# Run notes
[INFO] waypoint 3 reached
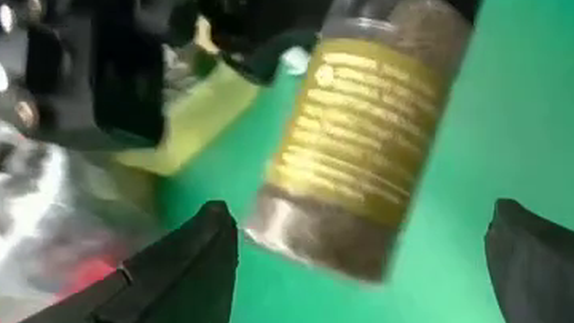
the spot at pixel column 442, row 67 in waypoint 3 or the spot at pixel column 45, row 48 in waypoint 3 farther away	The spot at pixel column 45, row 48 in waypoint 3.
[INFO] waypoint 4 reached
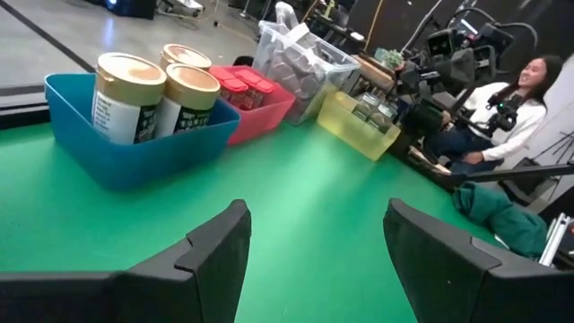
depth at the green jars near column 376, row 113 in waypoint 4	673 mm.
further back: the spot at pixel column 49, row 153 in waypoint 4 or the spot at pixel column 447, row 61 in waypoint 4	The spot at pixel column 447, row 61 in waypoint 4.
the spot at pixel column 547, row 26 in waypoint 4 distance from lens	2533 mm.
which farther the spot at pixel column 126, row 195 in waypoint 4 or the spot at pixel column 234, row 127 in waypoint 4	The spot at pixel column 234, row 127 in waypoint 4.
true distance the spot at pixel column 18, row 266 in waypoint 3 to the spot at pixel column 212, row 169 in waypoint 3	225 mm.
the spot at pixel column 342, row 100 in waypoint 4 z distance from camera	763 mm.
